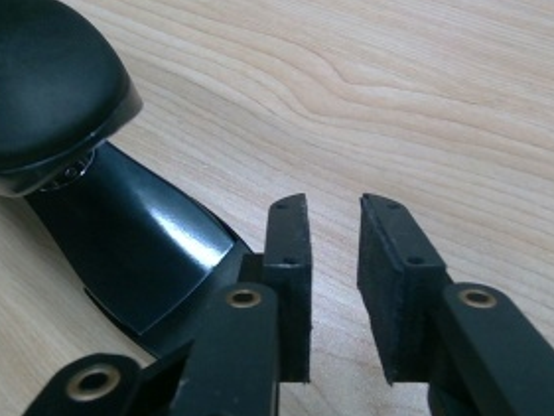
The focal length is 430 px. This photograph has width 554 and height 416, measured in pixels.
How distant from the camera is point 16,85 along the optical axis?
0.101 m

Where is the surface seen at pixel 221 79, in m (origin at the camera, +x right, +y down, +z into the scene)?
(-0.028, -0.065, 0.217)

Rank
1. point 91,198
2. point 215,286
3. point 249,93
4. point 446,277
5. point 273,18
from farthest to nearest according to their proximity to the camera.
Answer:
point 273,18 → point 249,93 → point 91,198 → point 215,286 → point 446,277

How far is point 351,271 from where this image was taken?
151mm

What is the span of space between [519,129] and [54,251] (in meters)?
0.197

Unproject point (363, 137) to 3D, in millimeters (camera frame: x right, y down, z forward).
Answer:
(38, -31, 183)

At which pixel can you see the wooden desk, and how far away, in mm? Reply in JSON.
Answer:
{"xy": [493, 95], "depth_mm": 185}

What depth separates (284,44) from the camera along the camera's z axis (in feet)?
0.740

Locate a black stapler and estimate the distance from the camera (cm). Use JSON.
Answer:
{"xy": [28, 95], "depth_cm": 10.0}

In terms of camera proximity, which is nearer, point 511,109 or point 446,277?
point 446,277

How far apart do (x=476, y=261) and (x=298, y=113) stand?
0.327 ft

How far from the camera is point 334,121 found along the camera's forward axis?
19.1 cm

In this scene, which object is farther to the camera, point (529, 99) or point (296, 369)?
point (529, 99)

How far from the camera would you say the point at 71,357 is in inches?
5.90

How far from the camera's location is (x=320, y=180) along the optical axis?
0.573ft

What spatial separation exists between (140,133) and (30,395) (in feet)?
0.379

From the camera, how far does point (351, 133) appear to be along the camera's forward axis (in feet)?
0.610

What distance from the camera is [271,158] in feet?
0.606
